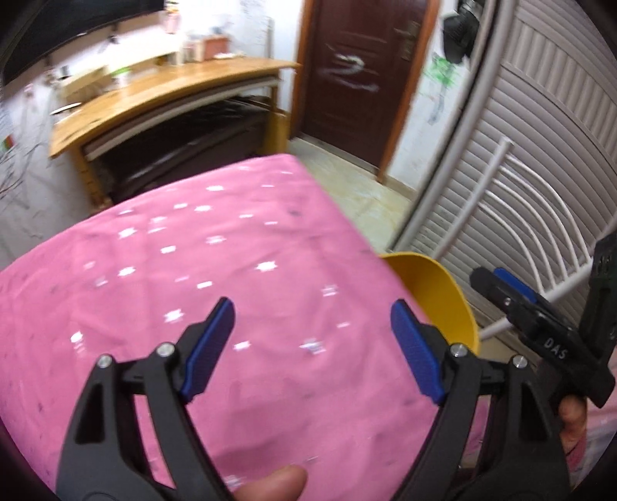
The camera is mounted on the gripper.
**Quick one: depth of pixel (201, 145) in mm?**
About 871 millimetres

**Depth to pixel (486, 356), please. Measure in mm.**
About 867 millimetres

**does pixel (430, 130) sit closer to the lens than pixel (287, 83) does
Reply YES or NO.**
YES

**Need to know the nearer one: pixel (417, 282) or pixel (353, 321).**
Pixel (353, 321)

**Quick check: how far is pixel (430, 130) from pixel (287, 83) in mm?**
About 1101 millimetres

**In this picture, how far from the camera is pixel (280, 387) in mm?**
About 140 millimetres

